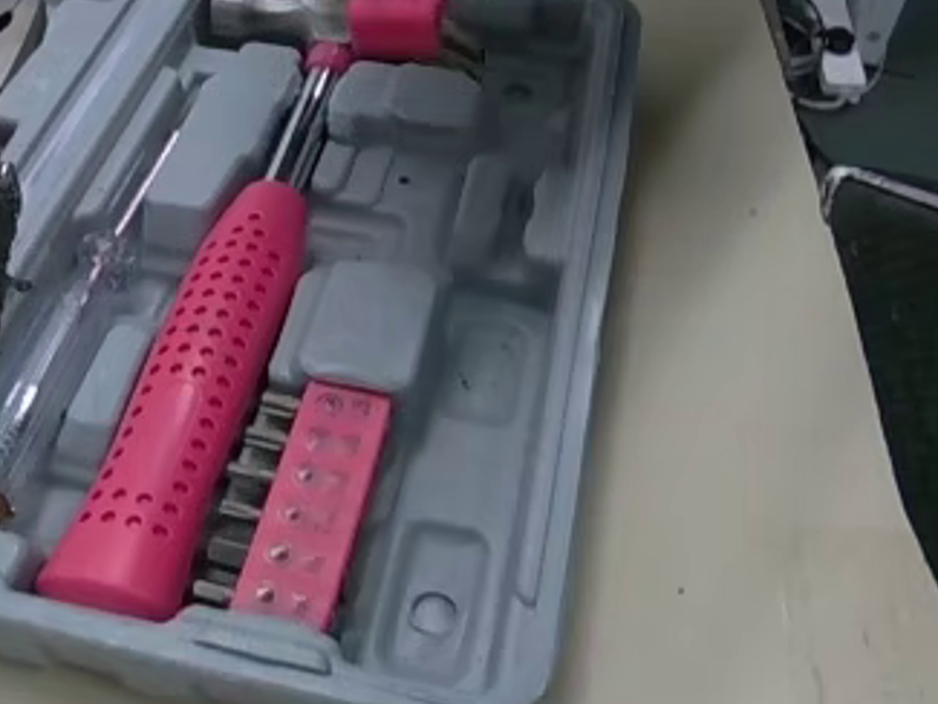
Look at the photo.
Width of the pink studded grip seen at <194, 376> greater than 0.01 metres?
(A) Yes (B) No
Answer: (A)
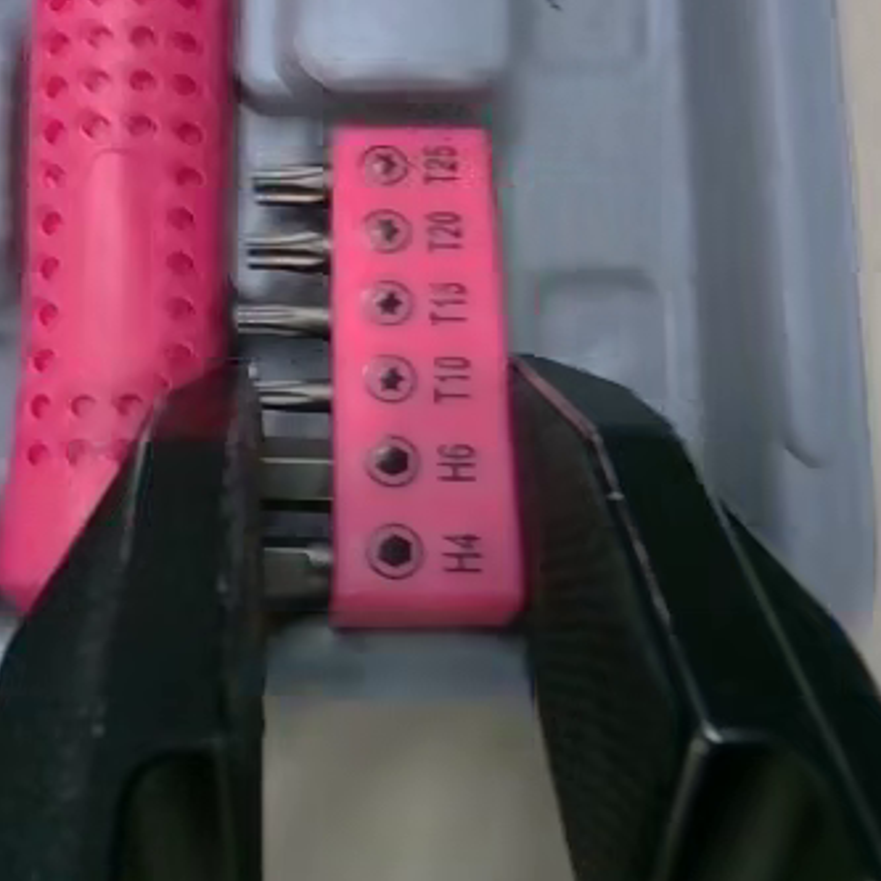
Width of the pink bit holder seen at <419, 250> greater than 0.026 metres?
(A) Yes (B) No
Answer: (B)
